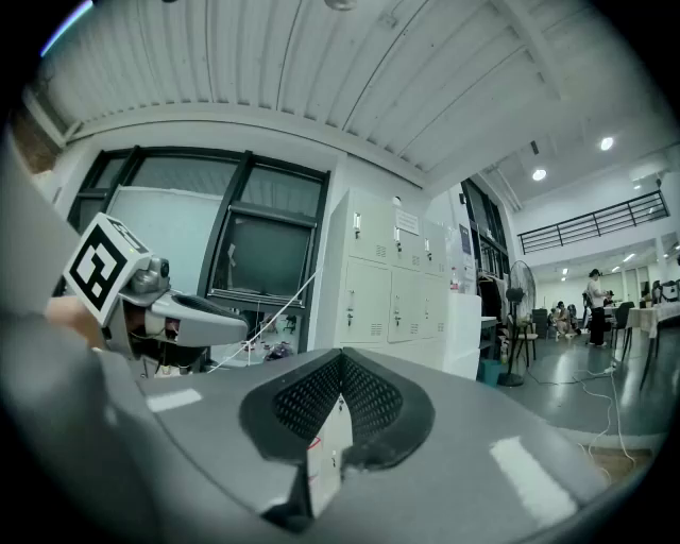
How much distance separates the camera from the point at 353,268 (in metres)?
0.840

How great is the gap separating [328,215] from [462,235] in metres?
2.112

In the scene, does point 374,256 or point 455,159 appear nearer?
point 374,256

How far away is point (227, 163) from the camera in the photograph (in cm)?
136.7

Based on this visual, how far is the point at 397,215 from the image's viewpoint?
103.1 centimetres

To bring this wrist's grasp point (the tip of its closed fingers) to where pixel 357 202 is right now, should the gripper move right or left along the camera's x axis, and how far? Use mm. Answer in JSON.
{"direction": "right", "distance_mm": 94}

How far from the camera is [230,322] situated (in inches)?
5.31

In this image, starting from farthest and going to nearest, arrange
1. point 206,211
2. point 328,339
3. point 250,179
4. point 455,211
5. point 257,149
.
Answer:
1. point 455,211
2. point 250,179
3. point 257,149
4. point 206,211
5. point 328,339

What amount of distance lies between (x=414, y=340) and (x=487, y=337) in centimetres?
211.2

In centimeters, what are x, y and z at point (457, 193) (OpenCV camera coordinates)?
(201.3, -133.3, 232.9)

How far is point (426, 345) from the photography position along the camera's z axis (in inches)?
37.72

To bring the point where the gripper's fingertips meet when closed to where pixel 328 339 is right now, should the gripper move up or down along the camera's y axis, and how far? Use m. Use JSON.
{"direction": "down", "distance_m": 0.321}

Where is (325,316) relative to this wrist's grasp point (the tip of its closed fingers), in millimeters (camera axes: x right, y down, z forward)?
(-98, 228, 833)

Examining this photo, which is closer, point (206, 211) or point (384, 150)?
point (206, 211)

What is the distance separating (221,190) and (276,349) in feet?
5.782

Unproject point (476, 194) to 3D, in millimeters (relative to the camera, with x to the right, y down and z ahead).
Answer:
(3818, -2135, 3570)

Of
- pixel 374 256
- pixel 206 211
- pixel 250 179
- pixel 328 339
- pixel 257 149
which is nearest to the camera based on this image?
pixel 328 339

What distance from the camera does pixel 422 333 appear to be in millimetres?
958

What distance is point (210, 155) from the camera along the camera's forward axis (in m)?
1.262

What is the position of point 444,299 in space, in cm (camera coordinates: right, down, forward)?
(77.0, 22.5, 109.2)

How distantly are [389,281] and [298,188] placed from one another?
1.488m

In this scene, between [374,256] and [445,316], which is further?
[445,316]

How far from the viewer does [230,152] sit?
132.0cm

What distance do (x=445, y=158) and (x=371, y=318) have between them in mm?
2065

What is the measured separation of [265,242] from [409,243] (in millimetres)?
1281

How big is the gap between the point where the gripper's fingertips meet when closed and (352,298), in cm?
71.3

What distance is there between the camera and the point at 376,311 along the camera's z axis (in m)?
0.852
